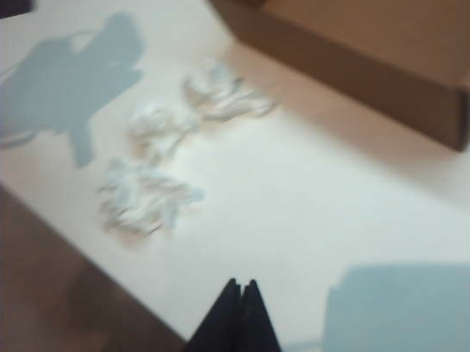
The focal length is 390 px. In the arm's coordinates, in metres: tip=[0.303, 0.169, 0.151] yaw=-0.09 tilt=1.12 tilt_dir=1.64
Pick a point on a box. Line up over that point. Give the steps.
Box: at (419, 25)
Going straight down, the gripper lands at: (344, 342)
Offset right in the picture ≈ 0.065 m
Offset up in the picture ≈ 0.190 m
Picture right, in the arm's axes = (cos(yaw), sin(yaw)) = (cos(-0.09), sin(-0.09)) = (0.996, -0.090)
Picture up, in the arm's axes = (-sin(yaw), cos(yaw)) = (0.090, 0.996)
Move = offset right × picture right + offset up × picture up = 0.065 × (0.996, -0.090) + 0.190 × (0.090, 0.996) = (0.082, 0.183) m
New position = tip + move = (0.303, 0.169) + (0.082, 0.183) = (0.385, 0.352) m
Distance to move = √(0.082² + 0.183²) = 0.201 m
Lined up before moving (within 0.02 m)? 0.201 ≥ 0.02, so no
